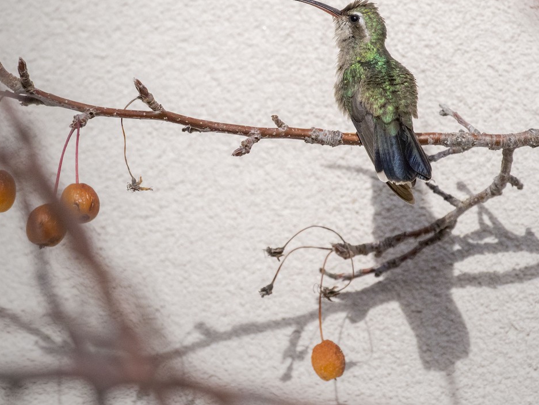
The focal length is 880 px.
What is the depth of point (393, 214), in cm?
34.3
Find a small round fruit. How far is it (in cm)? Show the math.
Position in the image: (45, 226)
Opposite edges: (45, 203), (46, 246)
Size in pixels = √((46 − 45)² + (246 − 203)²) = 43 px
Physical size ≈ 1.3 cm
Distance from the camera = focal length × physical size / size in pixels = 880 × 1.3 / 43 = 26.6 cm
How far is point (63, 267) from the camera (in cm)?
35.3
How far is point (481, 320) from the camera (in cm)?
33.7
